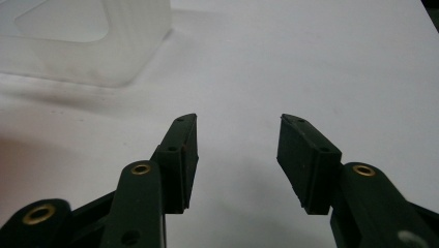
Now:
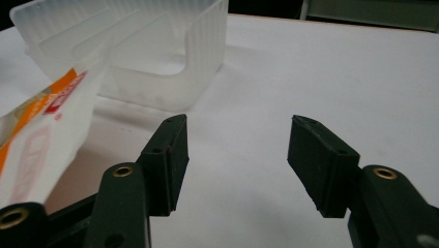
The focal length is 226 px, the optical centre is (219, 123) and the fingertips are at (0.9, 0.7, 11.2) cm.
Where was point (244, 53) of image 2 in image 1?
[196, 17]
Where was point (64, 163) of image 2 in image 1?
out of view
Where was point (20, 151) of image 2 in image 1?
out of view
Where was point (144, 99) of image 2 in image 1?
[76, 75]
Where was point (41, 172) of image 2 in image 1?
out of view
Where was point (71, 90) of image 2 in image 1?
out of view
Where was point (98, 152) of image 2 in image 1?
[26, 140]
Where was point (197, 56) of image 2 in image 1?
[128, 22]
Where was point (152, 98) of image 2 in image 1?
[85, 73]
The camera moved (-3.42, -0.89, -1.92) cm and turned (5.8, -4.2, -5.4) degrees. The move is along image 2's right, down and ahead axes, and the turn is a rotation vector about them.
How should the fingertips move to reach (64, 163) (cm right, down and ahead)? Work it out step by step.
Same point in image 1: out of view, so can't triangulate
Depth by eye ≈ 12.5 cm
Right of the camera = (x − centre x) × depth / focal length = (64 − 219) × 12.5 / 226 = -8.6 cm
Down from the camera = (y − centre y) × depth / focal length = (163 − 123) × 12.5 / 226 = 2.2 cm
Offset = (right, down, depth) − fingertips = (-8.6, 2.2, 12.5) − (0.9, 0.7, 11.2) = (-9.5, 1.5, 1.3) cm
Between the fingers? no
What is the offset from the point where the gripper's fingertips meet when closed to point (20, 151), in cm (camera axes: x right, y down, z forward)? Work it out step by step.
Same point in image 1: out of view, so can't triangulate
Depth by eye ≈ 12.9 cm
Right of the camera = (x − centre x) × depth / focal length = (20 − 219) × 12.9 / 226 = -11.4 cm
Down from the camera = (y − centre y) × depth / focal length = (151 − 123) × 12.9 / 226 = 1.6 cm
Offset = (right, down, depth) − fingertips = (-11.4, 1.6, 12.9) − (0.9, 0.7, 11.2) = (-12.3, 0.9, 1.7) cm
Between the fingers? no
